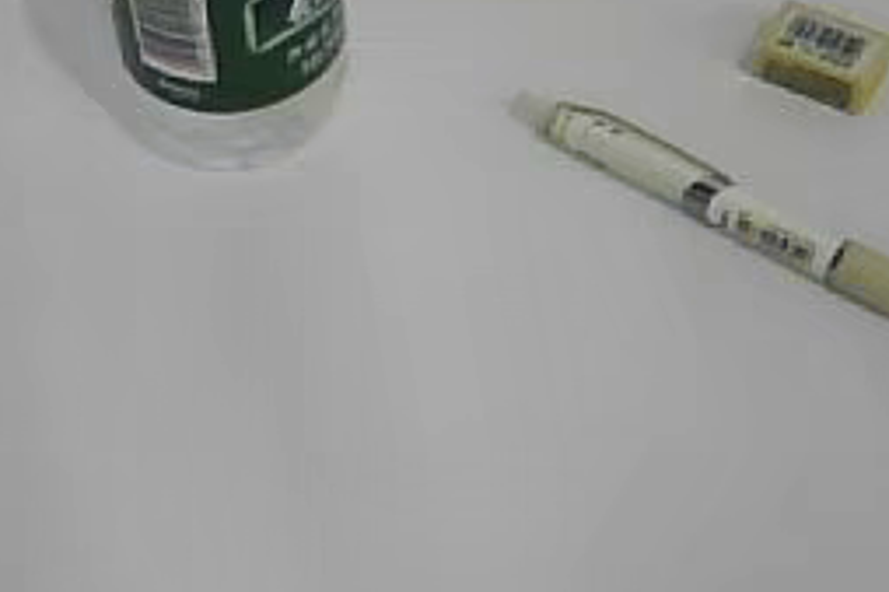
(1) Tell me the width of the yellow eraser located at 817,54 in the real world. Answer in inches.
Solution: 0.9 inches
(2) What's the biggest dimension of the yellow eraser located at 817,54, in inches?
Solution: 1.4 inches
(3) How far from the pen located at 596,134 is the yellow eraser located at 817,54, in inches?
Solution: 2.5 inches
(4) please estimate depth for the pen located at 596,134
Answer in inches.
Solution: 17.7 inches
